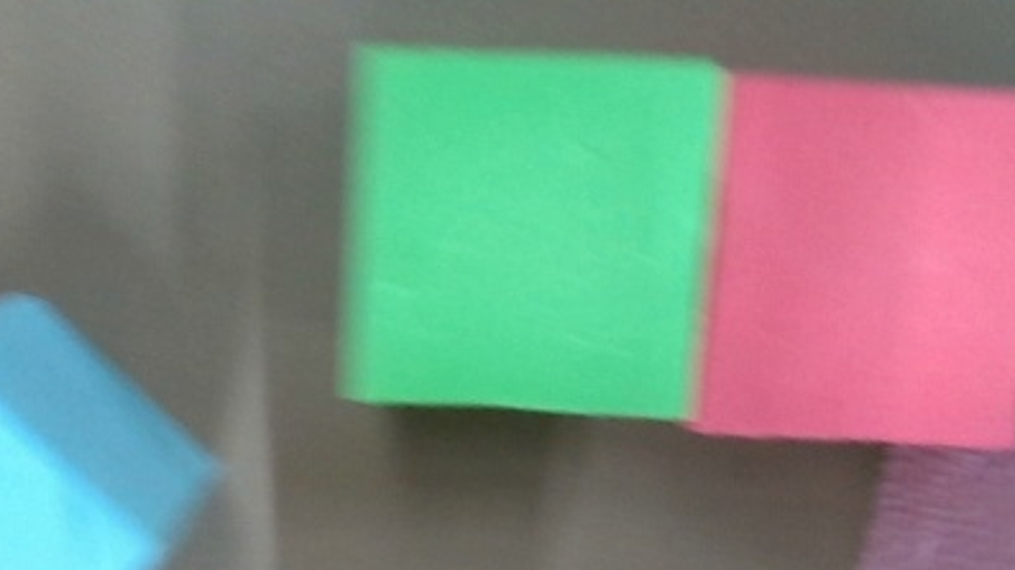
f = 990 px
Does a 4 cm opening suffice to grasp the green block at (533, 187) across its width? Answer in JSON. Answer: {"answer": false}
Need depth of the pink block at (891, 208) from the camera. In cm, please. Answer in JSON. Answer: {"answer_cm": 16.8}
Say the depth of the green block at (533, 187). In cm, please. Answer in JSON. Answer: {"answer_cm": 16.8}
